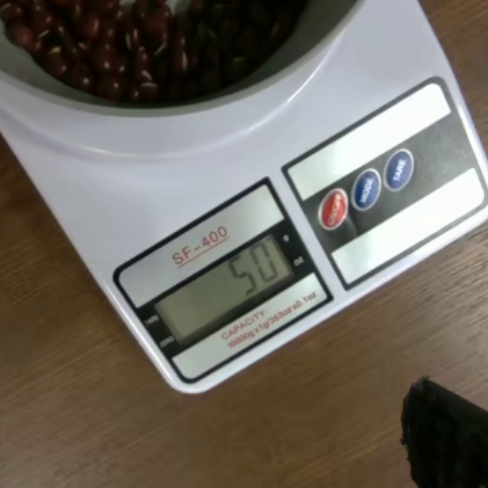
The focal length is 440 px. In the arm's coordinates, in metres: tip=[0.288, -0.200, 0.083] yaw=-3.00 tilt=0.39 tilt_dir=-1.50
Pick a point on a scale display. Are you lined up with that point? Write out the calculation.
Scale display: at (251, 273)
Where the gripper would land: (196, 320)
Error right in the picture: about 0.021 m
Error up in the picture: about 0.019 m
Picture right, in the arm's axes = (cos(yaw), sin(yaw)) = (cos(-3.00), sin(-3.00)) = (-0.990, -0.141)
Picture up, in the arm's axes = (-sin(yaw), cos(yaw)) = (0.141, -0.990)
Move = error right * picture right + error up * picture up = 0.021 * (-0.990, -0.141) + 0.019 * (0.141, -0.990) = (-0.018, -0.022) m
New position = tip + move = (0.288, -0.200) + (-0.018, -0.022) = (0.270, -0.222) m
Distance to move = sqrt((-0.018)^2 + (-0.022)^2) = 0.028 m
Lined up (within 0.02 m)? 0.028 >= 0.02, so no
